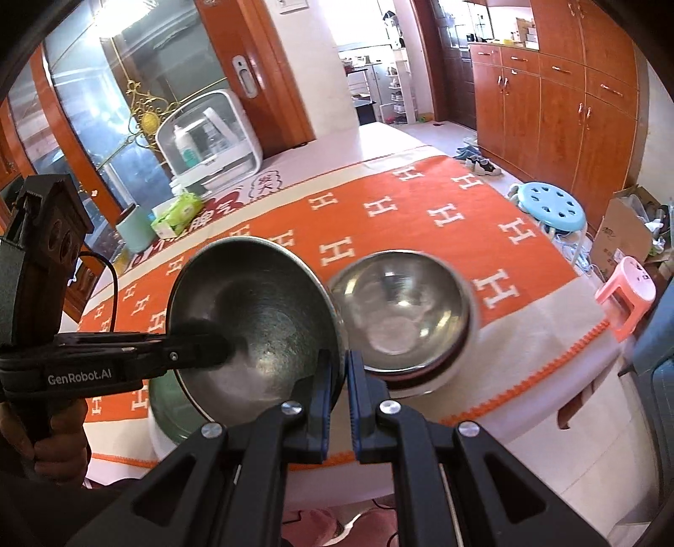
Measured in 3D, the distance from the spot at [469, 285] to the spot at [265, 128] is 77.2 cm.
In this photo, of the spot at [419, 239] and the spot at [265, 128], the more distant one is the spot at [265, 128].
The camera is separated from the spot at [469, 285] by 26.8 cm.
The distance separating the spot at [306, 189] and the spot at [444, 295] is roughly 40.3 cm.
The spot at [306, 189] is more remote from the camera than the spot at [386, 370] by 32.8 cm.
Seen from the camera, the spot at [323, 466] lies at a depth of 19.2 cm.
